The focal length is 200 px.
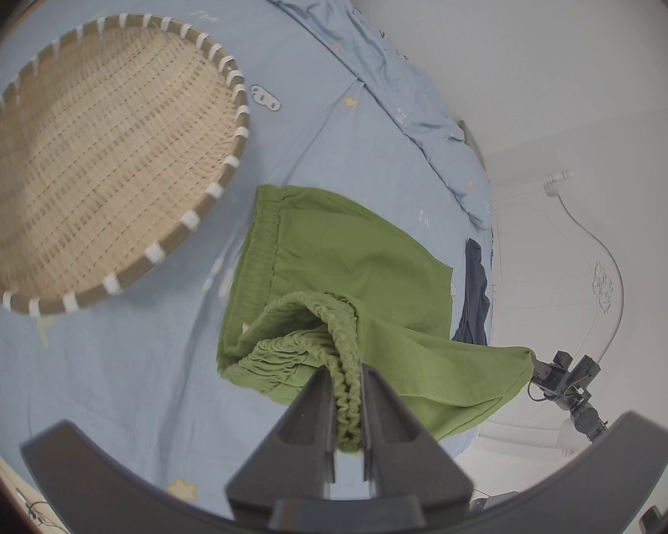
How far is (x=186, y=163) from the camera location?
15.8 cm

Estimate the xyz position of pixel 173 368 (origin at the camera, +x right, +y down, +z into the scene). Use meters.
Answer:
(-0.143, 0.091, 0.145)

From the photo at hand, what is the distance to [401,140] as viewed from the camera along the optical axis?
1.440ft

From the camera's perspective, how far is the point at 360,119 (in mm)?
347

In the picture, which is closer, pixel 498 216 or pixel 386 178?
pixel 386 178

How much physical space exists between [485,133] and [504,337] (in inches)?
57.21

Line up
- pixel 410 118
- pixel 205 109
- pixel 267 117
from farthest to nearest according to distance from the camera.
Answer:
pixel 410 118 → pixel 267 117 → pixel 205 109

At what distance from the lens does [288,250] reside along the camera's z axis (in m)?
0.211

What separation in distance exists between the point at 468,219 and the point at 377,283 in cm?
64.8

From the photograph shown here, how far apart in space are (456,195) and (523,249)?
0.610m

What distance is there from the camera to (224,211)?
0.618ft

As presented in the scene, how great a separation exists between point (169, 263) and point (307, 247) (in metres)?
0.137

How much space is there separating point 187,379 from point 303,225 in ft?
0.645

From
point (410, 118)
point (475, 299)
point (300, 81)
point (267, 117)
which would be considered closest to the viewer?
point (267, 117)

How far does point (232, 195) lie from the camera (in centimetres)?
19.5

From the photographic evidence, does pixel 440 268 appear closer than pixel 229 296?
No

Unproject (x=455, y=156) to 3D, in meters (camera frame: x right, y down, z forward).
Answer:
(0.396, -0.364, 0.551)

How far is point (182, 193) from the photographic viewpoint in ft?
0.498

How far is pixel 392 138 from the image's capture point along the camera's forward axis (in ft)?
1.353

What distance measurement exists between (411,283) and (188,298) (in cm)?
32.6

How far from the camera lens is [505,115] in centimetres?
92.9

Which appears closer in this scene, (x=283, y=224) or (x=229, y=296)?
(x=229, y=296)

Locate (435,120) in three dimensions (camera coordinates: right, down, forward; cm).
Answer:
(30.4, -44.5, 48.8)
